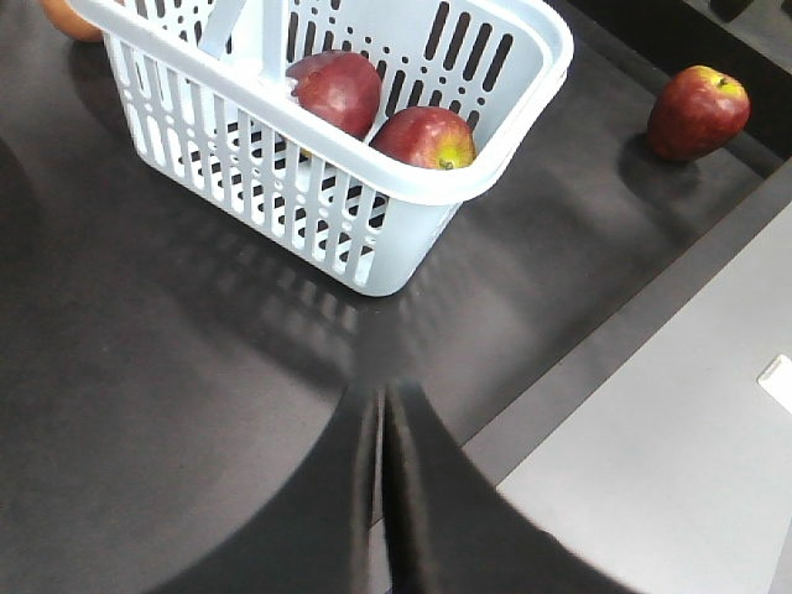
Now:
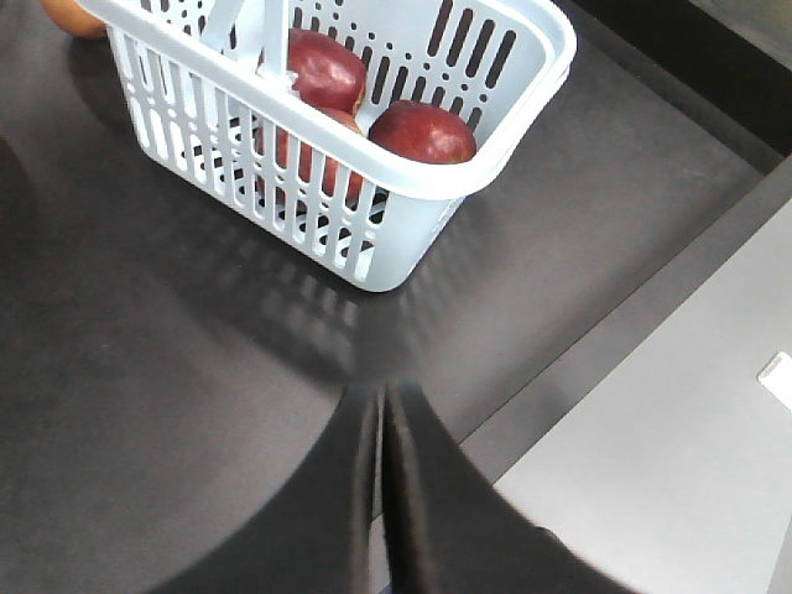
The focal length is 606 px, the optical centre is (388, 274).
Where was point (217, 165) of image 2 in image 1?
[215, 170]
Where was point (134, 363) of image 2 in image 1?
[133, 367]
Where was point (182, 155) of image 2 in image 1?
[180, 161]
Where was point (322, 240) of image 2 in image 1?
[321, 245]
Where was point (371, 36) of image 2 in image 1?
[368, 40]
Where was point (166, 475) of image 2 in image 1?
[165, 480]
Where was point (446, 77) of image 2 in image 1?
[443, 80]
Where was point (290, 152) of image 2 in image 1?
[289, 158]
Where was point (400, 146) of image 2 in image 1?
[400, 152]
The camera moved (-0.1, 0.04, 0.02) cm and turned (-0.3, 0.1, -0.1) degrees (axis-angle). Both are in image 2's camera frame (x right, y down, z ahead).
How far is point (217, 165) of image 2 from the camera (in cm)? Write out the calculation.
Match in image 1: (215, 170)
Lens distortion: small
Without the rotation = (215, 170) rotated by (0.3, -0.1, 0.1) degrees = (214, 166)
Parallax in x = 214 - 217 = -3 px, too small to triangulate
Depth by eye ≈ 41.0 cm
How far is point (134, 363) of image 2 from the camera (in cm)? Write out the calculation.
Match in image 1: (133, 367)
Lens distortion: small
Without the rotation = (133, 367) rotated by (0.3, -0.1, 0.1) degrees = (132, 363)
Parallax in x = 132 - 134 = -2 px, too small to triangulate
Depth by eye ≈ 35.9 cm
